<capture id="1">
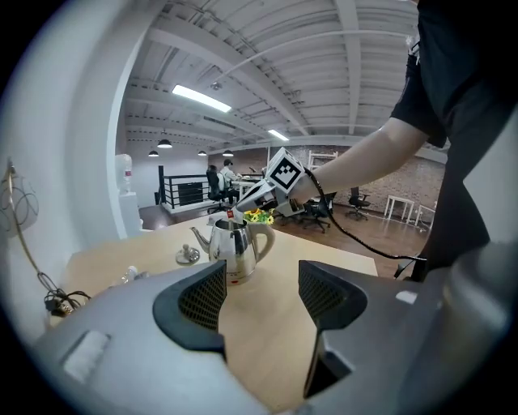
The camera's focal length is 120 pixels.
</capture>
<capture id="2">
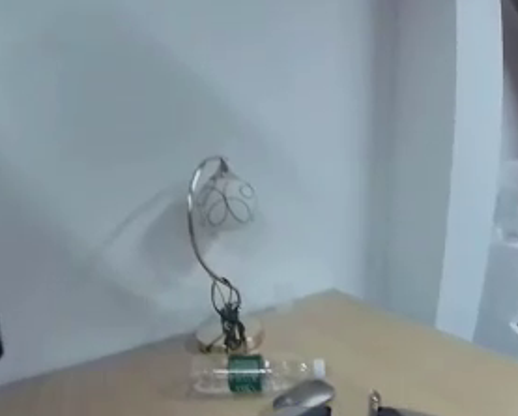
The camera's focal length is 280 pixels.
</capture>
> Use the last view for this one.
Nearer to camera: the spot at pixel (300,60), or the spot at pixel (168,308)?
The spot at pixel (168,308)
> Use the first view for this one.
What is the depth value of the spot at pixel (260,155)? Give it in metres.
About 5.4 m
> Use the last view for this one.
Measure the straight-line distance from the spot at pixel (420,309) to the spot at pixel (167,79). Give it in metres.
About 1.1 m
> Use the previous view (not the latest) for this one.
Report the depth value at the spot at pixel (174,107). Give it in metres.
About 2.2 m
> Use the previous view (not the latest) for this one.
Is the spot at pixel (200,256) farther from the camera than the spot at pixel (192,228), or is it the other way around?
The spot at pixel (200,256)
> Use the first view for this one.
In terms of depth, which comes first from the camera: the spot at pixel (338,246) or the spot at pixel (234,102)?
The spot at pixel (338,246)
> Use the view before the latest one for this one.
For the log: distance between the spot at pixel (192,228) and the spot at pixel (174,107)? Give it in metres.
About 3.7 m
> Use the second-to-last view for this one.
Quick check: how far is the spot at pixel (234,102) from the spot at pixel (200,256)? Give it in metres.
About 3.8 m
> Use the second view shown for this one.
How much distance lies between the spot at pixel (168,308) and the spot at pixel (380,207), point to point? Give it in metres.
About 0.8 m
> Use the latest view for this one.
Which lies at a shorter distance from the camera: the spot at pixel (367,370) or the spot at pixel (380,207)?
The spot at pixel (367,370)
